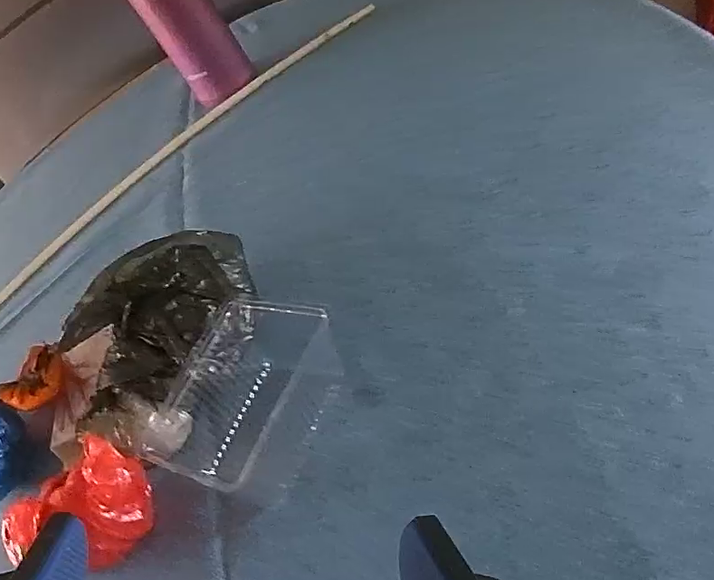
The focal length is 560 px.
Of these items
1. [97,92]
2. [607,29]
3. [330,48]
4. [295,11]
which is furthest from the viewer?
[97,92]

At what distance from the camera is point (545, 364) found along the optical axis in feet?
0.708

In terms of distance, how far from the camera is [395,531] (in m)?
0.189

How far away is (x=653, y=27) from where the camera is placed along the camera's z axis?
0.356 meters

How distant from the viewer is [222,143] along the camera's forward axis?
17.24 inches

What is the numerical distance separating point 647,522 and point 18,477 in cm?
31.3

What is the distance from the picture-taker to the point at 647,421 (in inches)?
7.28

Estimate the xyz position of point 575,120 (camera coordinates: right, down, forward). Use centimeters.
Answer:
(13.5, -10.4, 30.9)

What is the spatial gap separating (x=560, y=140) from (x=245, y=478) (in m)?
0.249

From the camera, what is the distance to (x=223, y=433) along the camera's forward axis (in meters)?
0.243

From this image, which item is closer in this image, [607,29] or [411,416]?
[411,416]

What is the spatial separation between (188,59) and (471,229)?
0.328 meters

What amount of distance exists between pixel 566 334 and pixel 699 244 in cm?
8.6

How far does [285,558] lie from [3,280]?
40.6 centimetres

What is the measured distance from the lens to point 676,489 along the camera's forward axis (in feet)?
0.541

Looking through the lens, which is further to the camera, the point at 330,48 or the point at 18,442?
the point at 330,48

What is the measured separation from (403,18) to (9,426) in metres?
0.471

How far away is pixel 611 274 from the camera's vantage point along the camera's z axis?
0.763 ft

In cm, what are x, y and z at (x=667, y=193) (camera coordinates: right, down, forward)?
(16.1, -5.4, 25.2)

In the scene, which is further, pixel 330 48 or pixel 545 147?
pixel 330 48

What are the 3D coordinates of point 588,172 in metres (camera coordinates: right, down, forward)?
(0.126, -0.065, 0.278)

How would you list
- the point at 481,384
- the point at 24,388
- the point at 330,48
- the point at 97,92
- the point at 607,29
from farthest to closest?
the point at 97,92 > the point at 330,48 > the point at 607,29 > the point at 24,388 > the point at 481,384

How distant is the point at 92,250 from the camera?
1.321 ft
